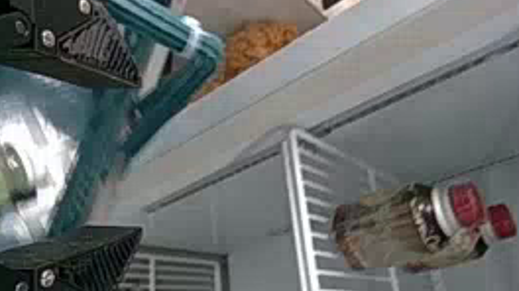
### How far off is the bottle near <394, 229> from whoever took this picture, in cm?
36.1 centimeters or so.

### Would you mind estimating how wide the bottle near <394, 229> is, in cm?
Approximately 6.4 centimeters.

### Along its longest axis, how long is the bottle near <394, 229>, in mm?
It measures roughly 128 millimeters.

